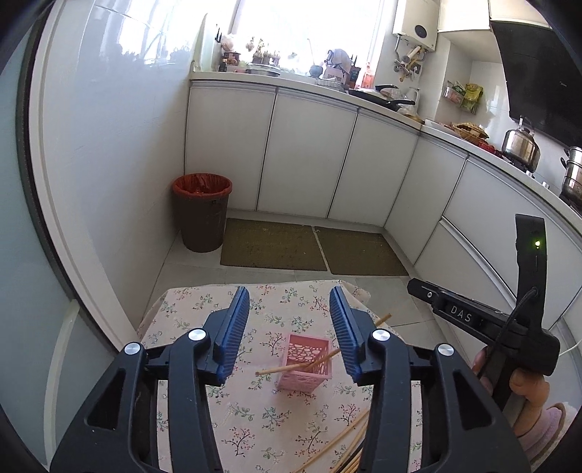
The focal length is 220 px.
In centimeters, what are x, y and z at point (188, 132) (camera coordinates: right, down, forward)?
(-48.1, -49.6, 89.9)

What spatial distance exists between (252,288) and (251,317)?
0.08 metres

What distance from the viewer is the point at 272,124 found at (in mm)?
939

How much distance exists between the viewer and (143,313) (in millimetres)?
643

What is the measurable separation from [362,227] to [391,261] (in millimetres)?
296

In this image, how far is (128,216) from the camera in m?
0.52

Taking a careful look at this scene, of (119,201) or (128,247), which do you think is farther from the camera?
(128,247)

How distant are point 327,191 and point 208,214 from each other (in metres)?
0.64

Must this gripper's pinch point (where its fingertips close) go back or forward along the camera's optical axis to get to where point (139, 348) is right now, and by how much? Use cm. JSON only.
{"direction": "back", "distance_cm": 7.2}

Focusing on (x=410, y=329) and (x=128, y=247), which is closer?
(x=128, y=247)

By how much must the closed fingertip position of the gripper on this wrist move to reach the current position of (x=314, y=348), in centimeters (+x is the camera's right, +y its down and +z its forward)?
(4.1, 15.7, 22.3)

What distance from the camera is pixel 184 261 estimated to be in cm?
90.7

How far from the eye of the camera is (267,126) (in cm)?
94.1

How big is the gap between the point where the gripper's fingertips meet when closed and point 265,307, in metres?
0.38

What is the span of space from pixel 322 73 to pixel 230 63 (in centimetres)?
63.9

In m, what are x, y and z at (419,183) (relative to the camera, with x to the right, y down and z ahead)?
(0.693, -0.289, 1.042)

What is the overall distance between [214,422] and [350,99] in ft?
3.98

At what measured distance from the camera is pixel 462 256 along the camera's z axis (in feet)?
2.44

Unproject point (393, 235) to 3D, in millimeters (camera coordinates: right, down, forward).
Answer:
(623, -10, 1261)

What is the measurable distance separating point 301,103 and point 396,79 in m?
1.03

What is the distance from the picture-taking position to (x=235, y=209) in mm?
1190

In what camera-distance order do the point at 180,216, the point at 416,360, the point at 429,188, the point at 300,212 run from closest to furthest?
1. the point at 416,360
2. the point at 180,216
3. the point at 429,188
4. the point at 300,212

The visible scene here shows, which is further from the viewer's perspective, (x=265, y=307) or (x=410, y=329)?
(x=410, y=329)

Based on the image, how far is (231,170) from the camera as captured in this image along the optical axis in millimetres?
1048

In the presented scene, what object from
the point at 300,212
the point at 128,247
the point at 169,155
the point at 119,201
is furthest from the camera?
the point at 300,212

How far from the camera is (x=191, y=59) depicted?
2.172 feet

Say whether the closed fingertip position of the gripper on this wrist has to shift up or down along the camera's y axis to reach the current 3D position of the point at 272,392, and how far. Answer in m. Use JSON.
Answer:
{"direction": "down", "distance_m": 0.247}
